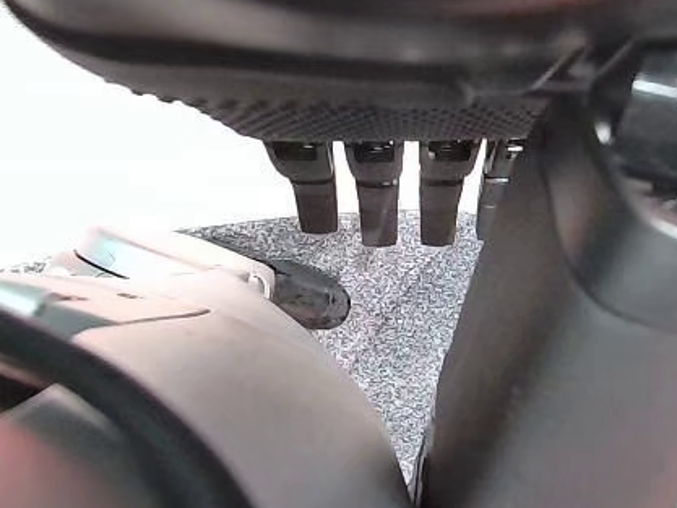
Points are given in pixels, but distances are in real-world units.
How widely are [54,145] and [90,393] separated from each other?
0.62 m

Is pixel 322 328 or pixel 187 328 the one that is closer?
pixel 187 328

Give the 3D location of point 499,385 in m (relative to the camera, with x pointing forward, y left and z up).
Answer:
(0.066, -0.023, -0.019)

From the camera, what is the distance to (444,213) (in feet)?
0.59

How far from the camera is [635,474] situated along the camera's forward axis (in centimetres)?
6.3

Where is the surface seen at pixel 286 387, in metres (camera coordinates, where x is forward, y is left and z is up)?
(0.083, 0.008, -0.022)

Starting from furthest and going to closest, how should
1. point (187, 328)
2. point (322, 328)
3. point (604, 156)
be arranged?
point (322, 328)
point (187, 328)
point (604, 156)

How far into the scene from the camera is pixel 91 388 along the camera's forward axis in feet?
0.22

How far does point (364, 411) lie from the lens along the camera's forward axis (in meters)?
0.10

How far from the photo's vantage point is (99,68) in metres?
0.07

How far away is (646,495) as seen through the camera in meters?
0.07

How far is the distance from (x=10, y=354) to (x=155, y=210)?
56.2 centimetres

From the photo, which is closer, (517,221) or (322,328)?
(517,221)

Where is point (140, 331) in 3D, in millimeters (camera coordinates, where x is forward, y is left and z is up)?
(76, 28, -11)

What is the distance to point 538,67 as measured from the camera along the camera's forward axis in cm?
5.6

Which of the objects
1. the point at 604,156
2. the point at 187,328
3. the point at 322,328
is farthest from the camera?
the point at 322,328

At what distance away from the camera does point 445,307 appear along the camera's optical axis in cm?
61.0

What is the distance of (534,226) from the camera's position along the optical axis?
0.06 metres

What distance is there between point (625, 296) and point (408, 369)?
22.99 inches

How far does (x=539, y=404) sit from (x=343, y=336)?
1.828 ft

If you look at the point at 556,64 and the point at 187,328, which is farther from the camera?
the point at 187,328

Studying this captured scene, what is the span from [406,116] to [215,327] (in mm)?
47

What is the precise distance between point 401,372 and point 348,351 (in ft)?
0.24
